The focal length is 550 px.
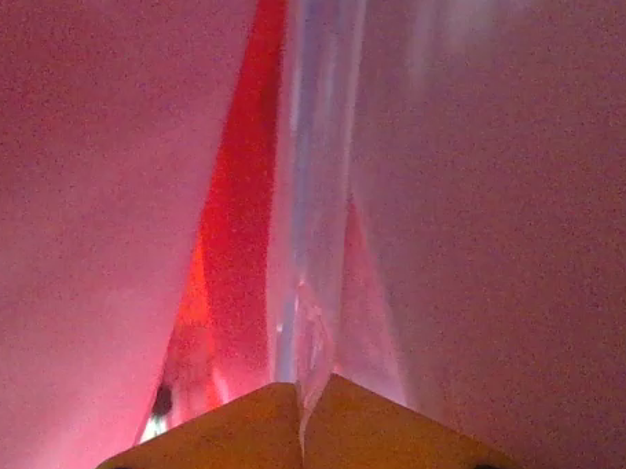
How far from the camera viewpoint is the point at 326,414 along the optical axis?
7.7cm

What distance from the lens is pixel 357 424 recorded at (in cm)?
7.5

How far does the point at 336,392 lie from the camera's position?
3.30 inches

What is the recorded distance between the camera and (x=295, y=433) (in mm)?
72

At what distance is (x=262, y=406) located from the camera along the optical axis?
80 millimetres

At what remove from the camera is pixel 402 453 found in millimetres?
68
